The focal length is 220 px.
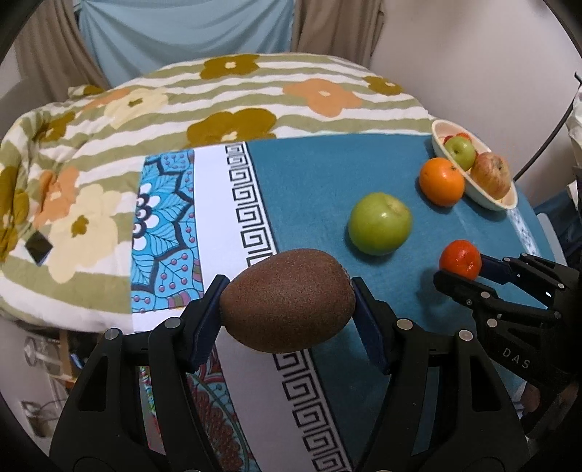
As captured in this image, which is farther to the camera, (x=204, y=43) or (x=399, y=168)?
(x=204, y=43)

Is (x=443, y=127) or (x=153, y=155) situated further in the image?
(x=443, y=127)

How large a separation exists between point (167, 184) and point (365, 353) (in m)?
0.238

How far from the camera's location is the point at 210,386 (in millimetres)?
117

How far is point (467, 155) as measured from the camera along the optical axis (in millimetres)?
227

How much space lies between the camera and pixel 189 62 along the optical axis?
0.789 meters

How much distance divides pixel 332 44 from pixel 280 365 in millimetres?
1597

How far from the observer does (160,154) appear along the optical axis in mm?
231

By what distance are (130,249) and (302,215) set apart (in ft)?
0.532

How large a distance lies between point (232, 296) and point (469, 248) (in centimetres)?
16.6

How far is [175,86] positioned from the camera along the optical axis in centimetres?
68.8

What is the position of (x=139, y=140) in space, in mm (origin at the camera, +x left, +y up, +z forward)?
(443, 242, 521)

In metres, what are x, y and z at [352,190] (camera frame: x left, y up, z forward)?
(-0.066, 0.033, 0.227)

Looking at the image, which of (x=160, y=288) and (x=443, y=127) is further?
(x=443, y=127)

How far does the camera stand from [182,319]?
7.3 cm

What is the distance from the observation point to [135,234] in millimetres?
171

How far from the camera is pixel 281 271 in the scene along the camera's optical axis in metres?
0.092

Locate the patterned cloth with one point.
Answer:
[327, 189]
